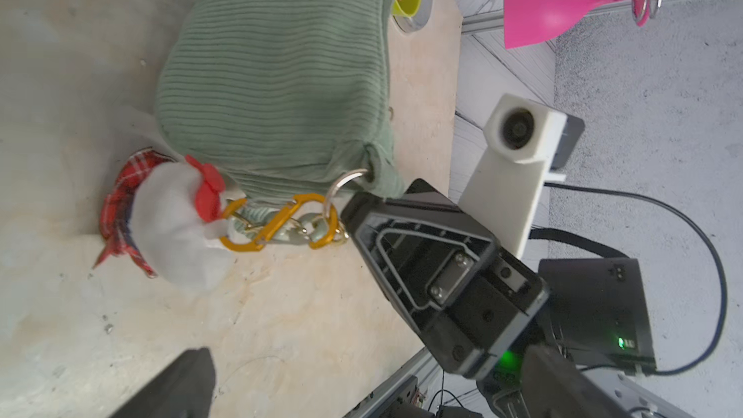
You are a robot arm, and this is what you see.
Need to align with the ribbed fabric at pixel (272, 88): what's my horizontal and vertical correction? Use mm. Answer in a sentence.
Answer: That's 42mm to the left and 46mm up.
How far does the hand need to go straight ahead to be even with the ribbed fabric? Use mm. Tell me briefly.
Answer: About 102mm, forward only.
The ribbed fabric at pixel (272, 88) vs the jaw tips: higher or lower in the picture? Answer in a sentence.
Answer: The ribbed fabric at pixel (272, 88) is higher in the picture.
